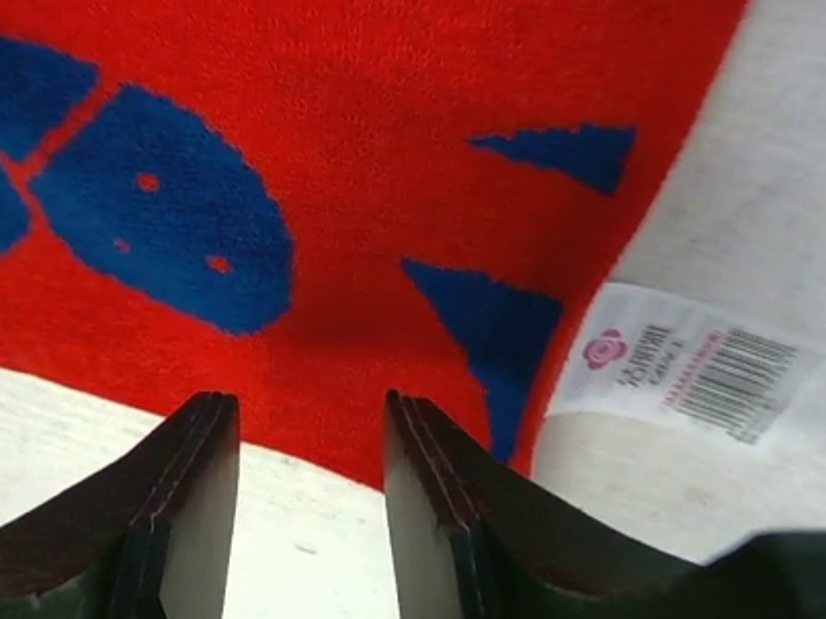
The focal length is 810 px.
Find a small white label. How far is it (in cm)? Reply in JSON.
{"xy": [665, 359], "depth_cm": 15.6}
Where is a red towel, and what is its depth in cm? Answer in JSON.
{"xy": [296, 109], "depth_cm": 14.6}
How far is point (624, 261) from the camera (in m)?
0.146
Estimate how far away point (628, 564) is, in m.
0.069
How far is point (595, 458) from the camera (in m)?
0.174
